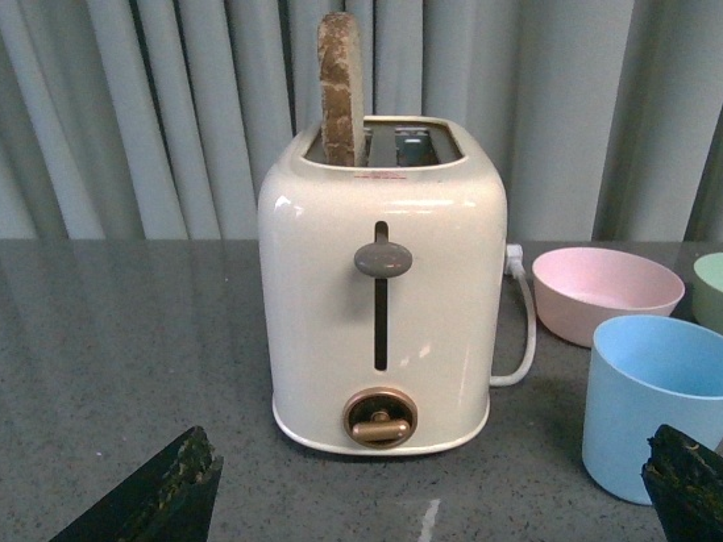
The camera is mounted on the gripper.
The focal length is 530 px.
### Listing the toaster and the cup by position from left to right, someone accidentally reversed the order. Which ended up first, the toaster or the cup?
the cup

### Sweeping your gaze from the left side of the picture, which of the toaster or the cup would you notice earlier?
the toaster

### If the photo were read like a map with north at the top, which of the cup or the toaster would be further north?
the toaster

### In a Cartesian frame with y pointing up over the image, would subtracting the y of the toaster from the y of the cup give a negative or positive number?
negative

